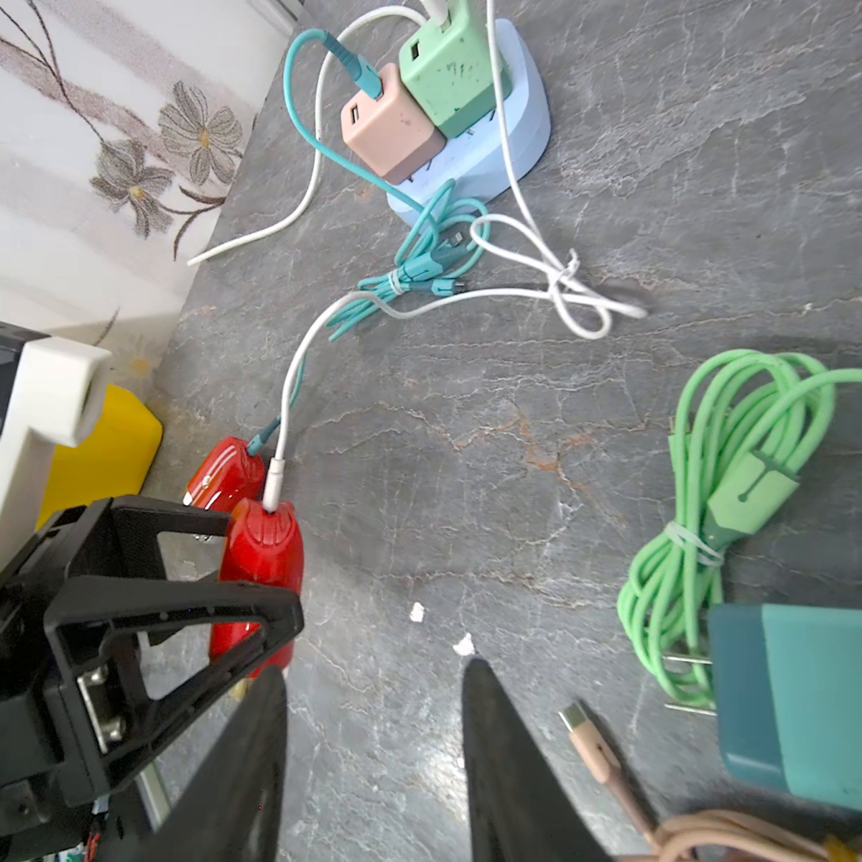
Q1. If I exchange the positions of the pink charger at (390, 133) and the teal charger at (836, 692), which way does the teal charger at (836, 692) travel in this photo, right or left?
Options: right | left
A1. left

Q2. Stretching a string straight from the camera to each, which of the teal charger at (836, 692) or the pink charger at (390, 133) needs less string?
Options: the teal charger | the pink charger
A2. the teal charger

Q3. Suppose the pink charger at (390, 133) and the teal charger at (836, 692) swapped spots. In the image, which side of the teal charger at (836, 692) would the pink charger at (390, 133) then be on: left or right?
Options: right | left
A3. right

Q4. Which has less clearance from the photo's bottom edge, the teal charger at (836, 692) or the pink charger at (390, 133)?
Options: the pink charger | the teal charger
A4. the teal charger

